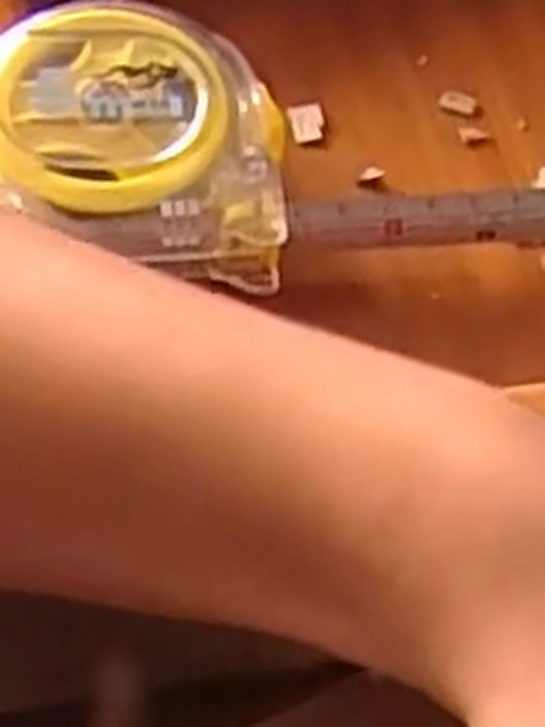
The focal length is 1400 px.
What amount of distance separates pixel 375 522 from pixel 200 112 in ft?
0.51

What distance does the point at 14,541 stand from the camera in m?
0.21

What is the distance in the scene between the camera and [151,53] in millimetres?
316

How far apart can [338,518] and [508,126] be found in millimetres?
196

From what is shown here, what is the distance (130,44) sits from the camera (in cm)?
31.7

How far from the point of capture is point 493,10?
1.219 ft

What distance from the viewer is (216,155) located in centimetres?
30.7

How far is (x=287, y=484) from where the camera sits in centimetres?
18.1

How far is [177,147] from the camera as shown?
308 mm

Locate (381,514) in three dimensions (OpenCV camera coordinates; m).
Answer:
(0.014, 0.019, 0.176)

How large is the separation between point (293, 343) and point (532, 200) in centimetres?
13.4

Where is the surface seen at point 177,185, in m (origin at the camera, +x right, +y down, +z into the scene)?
(-0.021, -0.039, 0.305)

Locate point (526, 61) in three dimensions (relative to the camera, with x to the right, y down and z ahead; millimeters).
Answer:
(66, -79, 361)

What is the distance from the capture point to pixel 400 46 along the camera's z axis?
1.208ft

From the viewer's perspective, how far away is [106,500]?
0.658 feet
